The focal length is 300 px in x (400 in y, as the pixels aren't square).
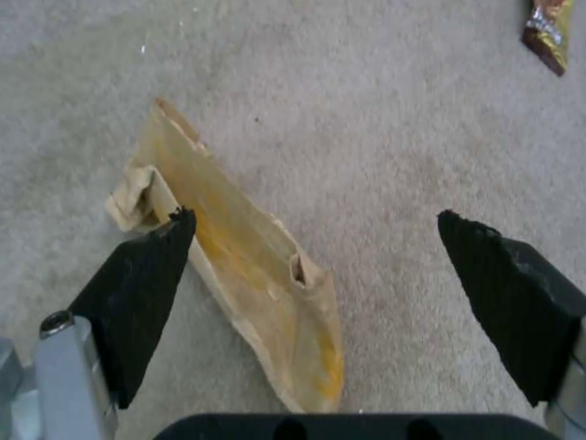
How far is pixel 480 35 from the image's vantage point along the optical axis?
364 mm

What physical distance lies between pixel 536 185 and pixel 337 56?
22.6 centimetres

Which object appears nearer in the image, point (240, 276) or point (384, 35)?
point (240, 276)

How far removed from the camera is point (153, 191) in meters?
0.171

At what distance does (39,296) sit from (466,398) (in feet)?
0.930

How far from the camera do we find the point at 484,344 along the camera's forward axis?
9.06 inches

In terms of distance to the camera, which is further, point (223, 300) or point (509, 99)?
point (509, 99)

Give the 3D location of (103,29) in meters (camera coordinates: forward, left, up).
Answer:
(0.240, 0.155, 0.117)

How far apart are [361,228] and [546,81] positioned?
0.317 metres

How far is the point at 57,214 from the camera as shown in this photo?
0.616ft

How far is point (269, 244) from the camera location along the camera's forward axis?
160mm

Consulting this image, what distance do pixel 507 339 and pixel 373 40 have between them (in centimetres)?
28.2

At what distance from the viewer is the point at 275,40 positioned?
281 millimetres

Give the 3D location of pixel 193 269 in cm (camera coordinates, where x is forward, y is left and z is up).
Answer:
(19.5, 6.6, -2.4)

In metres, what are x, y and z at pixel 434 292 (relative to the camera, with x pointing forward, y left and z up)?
(0.234, -0.112, -0.042)

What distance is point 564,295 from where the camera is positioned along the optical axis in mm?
76

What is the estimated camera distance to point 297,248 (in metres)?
0.156

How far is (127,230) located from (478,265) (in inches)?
7.52

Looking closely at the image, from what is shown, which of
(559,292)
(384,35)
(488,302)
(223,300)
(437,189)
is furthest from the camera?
(384,35)

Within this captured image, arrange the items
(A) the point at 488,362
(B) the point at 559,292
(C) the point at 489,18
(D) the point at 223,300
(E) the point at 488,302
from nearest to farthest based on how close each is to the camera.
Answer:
(B) the point at 559,292
(E) the point at 488,302
(D) the point at 223,300
(A) the point at 488,362
(C) the point at 489,18

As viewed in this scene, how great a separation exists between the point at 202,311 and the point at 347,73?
21.2cm

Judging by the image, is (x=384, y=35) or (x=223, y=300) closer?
(x=223, y=300)

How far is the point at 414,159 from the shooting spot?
274mm
